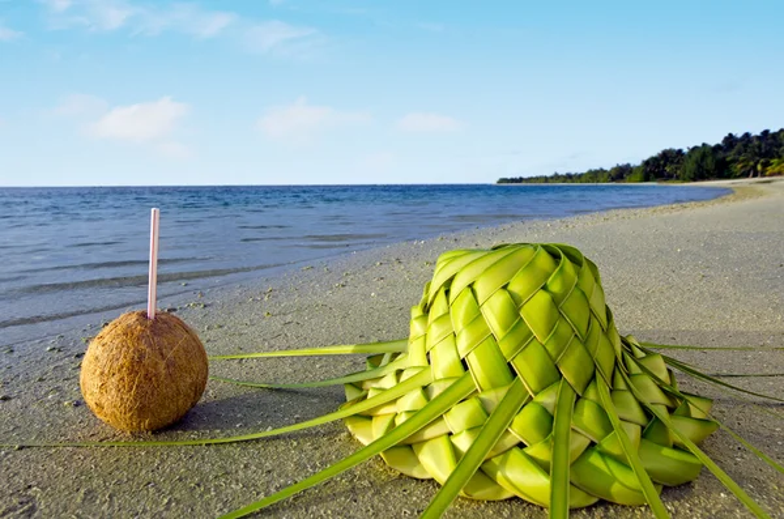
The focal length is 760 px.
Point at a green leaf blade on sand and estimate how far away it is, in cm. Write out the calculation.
Pixel: (324, 352)
Edges: (209, 357), (405, 344)
Size in pixels = √((405 − 209)² + (357 − 344)²) = 196 px
True size ≈ 20.9 cm
Depth = focal length × true size ÷ size in pixels = 760 × 20.9 ÷ 196 = 81.0 cm
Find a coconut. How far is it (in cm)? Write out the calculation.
Pixel: (144, 371)
Edges: (85, 401), (200, 343)
Size in pixels = √((200 − 85)² + (401 − 343)²) = 129 px
True size ≈ 12.4 cm
Depth = focal length × true size ÷ size in pixels = 760 × 12.4 ÷ 129 = 73.1 cm
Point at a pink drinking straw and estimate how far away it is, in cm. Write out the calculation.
Pixel: (153, 263)
Edges: (152, 318), (156, 208)
Size in pixels = √((156 − 152)² + (318 − 208)²) = 110 px
True size ≈ 10.6 cm
Depth = focal length × true size ÷ size in pixels = 760 × 10.6 ÷ 110 = 73.2 cm
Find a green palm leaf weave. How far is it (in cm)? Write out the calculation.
Pixel: (554, 381)
Edges: (410, 334), (701, 464)
Size in pixels = √((701 − 410)² + (464 − 334)²) = 319 px
True size ≈ 26.2 cm
Depth = focal length × true size ÷ size in pixels = 760 × 26.2 ÷ 319 = 62.4 cm
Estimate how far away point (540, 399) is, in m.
0.605
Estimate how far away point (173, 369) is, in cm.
73.3
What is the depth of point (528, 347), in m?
0.617
